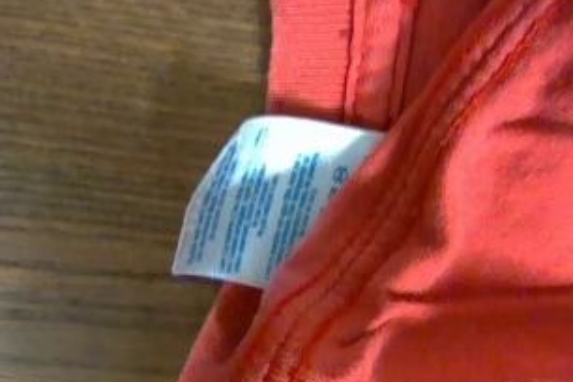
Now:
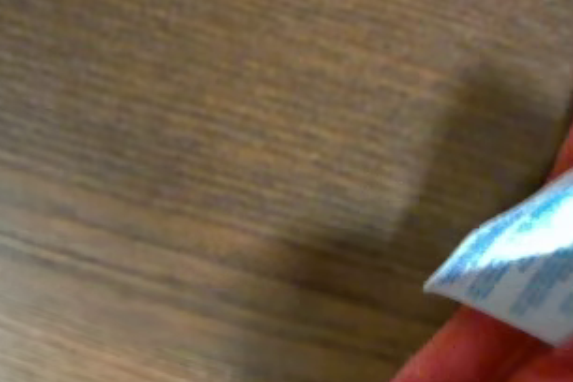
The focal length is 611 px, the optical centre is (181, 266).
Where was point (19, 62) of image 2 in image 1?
out of view
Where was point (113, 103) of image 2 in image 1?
out of view
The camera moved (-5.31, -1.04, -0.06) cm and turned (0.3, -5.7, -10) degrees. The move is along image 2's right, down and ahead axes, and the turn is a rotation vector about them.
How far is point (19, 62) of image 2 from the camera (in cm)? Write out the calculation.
Same point in image 1: out of view, so can't triangulate
Depth ≈ 12.0 cm
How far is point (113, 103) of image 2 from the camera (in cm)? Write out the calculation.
Same point in image 1: out of view, so can't triangulate
Depth ≈ 12.0 cm
